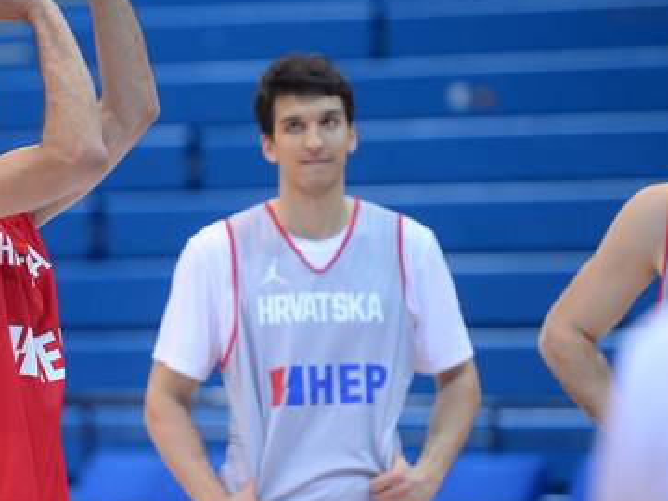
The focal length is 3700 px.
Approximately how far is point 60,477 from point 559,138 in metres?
12.3

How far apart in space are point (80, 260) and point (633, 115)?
3.23m

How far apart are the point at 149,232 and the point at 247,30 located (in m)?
2.20

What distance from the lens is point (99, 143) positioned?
7.31m

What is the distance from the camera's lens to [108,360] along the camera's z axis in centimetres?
1939

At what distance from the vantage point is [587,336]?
8.59 meters

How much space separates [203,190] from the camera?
69.1ft

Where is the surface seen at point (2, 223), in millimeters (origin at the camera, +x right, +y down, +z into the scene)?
(-710, -58, 7915)

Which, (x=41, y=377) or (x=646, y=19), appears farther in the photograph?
(x=646, y=19)

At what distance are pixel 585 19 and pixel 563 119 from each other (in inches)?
35.3

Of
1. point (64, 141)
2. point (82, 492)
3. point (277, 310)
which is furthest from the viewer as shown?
point (82, 492)

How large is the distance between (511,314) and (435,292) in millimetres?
9742

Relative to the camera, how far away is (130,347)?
63.6 feet

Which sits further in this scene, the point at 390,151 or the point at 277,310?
the point at 390,151

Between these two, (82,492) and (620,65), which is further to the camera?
(620,65)

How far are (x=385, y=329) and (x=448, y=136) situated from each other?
37.9 feet

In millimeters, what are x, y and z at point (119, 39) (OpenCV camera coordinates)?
(-475, -466, 8186)

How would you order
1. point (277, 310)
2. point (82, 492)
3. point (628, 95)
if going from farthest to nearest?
point (628, 95) > point (82, 492) > point (277, 310)

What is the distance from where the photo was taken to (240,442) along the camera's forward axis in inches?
350

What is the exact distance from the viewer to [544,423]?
1791 centimetres

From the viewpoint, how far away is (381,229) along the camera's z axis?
918 centimetres

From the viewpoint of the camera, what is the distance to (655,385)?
3515mm

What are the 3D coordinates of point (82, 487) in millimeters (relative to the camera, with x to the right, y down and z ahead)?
(-1199, 1128, 17607)
